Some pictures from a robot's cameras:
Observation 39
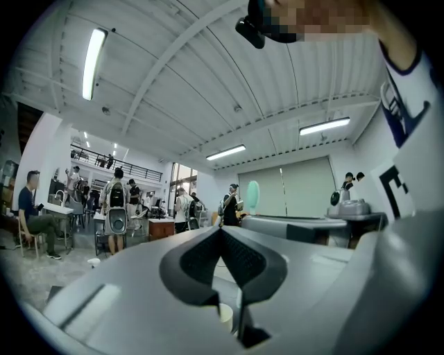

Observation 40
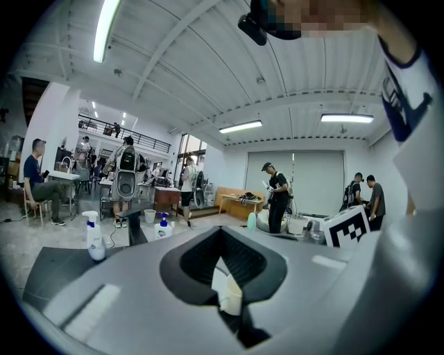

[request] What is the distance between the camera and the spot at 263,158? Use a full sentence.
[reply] The camera is separated from the spot at 263,158 by 3.83 m.
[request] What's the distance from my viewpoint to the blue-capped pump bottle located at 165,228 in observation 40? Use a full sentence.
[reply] Along the camera's viewing axis, the blue-capped pump bottle located at 165,228 in observation 40 is 0.38 m out.
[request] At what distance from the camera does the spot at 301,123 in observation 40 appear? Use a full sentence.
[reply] In camera coordinates, the spot at 301,123 in observation 40 has a depth of 2.21 m.
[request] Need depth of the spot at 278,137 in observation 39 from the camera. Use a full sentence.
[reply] The z-distance from the camera to the spot at 278,137 in observation 39 is 2.52 m.
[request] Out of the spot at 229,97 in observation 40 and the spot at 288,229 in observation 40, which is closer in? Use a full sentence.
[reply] Of the spot at 288,229 in observation 40 and the spot at 229,97 in observation 40, the one nearer the lens is the spot at 229,97 in observation 40.
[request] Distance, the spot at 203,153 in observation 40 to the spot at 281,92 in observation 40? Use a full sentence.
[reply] The distance of the spot at 203,153 in observation 40 from the spot at 281,92 in observation 40 is about 4.60 m.
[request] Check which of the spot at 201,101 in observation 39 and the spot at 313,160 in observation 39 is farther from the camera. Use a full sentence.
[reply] Seen from the camera, of the spot at 201,101 in observation 39 and the spot at 313,160 in observation 39 the further one is the spot at 313,160 in observation 39.
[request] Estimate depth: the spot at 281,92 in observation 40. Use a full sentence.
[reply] From the look of it, the spot at 281,92 in observation 40 is 1.50 m from the camera.
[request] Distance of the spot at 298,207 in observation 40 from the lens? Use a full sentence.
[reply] The spot at 298,207 in observation 40 has a depth from the camera of 3.01 m.
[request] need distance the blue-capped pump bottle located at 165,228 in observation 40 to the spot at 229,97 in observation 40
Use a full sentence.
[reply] The straight-line distance between the blue-capped pump bottle located at 165,228 in observation 40 and the spot at 229,97 in observation 40 is 2.45 m.
